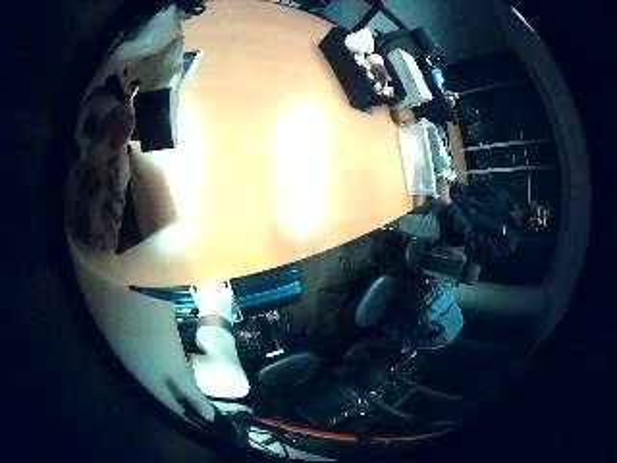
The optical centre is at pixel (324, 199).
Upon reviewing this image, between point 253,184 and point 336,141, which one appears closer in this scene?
point 253,184

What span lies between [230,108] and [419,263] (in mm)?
2099

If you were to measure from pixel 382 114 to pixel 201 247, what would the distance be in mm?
971

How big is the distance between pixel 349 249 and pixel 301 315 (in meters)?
0.882

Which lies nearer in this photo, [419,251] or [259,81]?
[259,81]

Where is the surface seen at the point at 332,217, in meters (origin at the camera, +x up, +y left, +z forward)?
(-0.070, -0.020, 0.512)

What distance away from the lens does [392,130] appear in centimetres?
75.5

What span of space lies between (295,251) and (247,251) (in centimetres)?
14.6

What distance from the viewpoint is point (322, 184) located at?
492mm

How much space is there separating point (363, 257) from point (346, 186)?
1.416m

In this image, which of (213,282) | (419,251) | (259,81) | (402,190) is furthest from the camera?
(419,251)

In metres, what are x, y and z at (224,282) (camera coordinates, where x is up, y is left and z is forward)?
(-0.254, 0.305, 0.331)

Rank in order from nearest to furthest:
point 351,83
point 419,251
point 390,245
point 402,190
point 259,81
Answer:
point 259,81 < point 351,83 < point 402,190 < point 419,251 < point 390,245

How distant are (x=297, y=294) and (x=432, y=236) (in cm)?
88.7

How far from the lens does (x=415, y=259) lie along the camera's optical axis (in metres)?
1.406

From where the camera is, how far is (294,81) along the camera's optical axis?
16.90 inches

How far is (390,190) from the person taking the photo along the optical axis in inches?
28.08

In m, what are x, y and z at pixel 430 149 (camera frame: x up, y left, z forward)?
(0.333, -0.722, 0.836)

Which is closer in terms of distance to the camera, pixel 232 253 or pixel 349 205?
pixel 232 253

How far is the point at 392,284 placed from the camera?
3.686ft

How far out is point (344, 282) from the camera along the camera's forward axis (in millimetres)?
1499

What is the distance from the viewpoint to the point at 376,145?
2.171ft

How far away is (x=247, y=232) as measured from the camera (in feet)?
1.174
